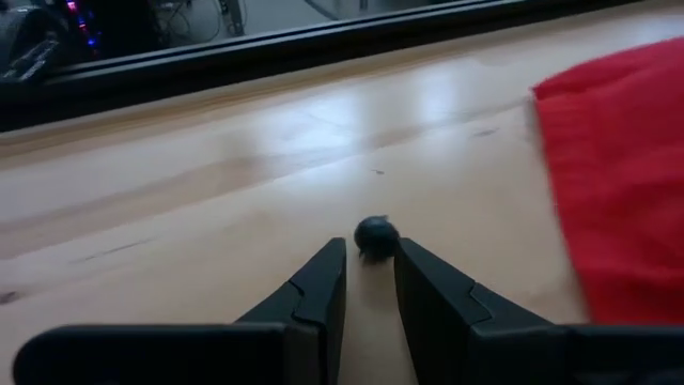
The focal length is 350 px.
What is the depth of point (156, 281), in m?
0.113
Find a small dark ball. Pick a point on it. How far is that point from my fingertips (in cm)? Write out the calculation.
Where the fingertips would meet: pixel (376, 256), depth ≈ 11.0 cm
Small dark ball: pixel (373, 235), depth ≈ 11.1 cm
Ahead = object depth − fingertip depth = 11.1 − 11.0 = 0.1 cm
Right of the fingertips ≈ -0.1 cm
Down from the fingertips ≈ -0.6 cm
Total distance = √(ahead² + right² + down²) = √(0.1² + (-0.1)² + (-0.6)²) = 0.6 cm
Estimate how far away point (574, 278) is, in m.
0.111
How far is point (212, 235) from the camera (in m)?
0.127
